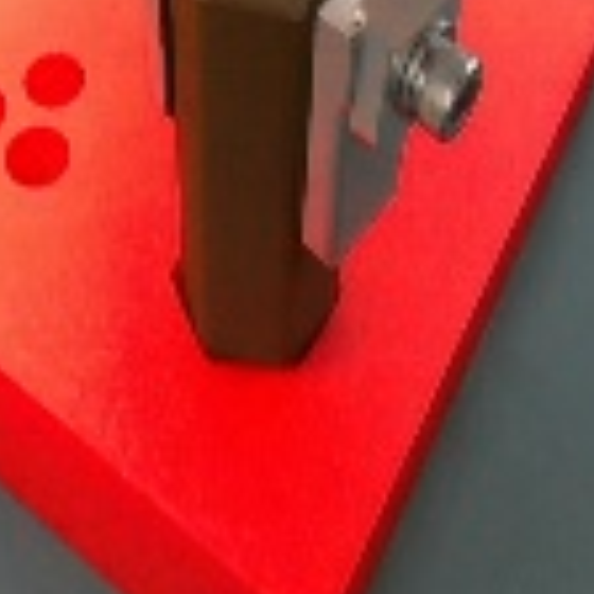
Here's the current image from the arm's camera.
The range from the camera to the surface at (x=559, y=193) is 27.5 cm.
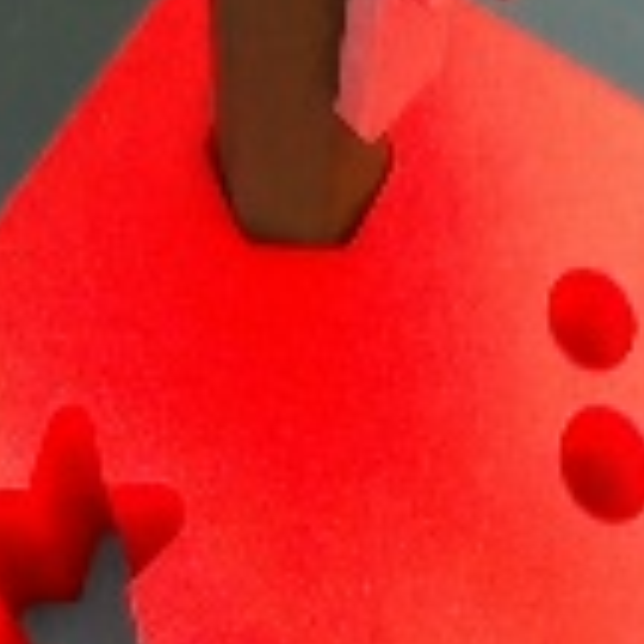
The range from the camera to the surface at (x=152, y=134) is 17.5 cm.
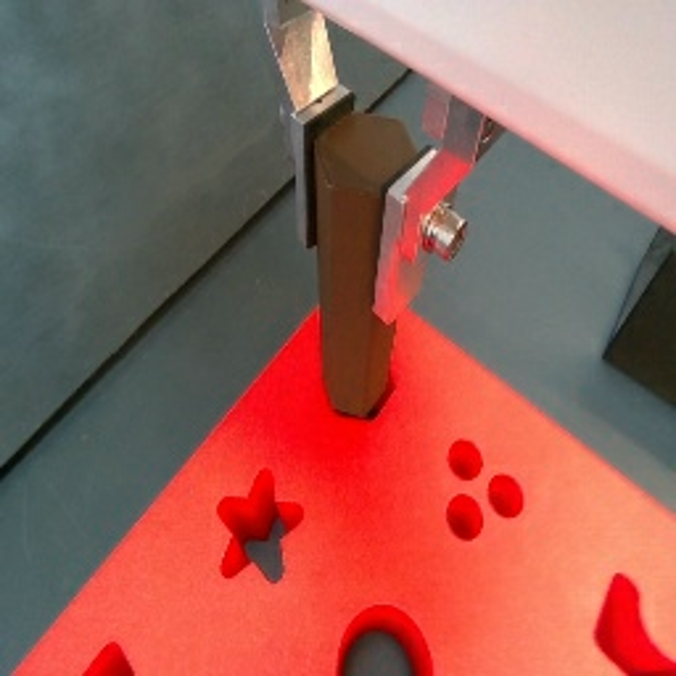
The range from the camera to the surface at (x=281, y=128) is 34.3 cm.
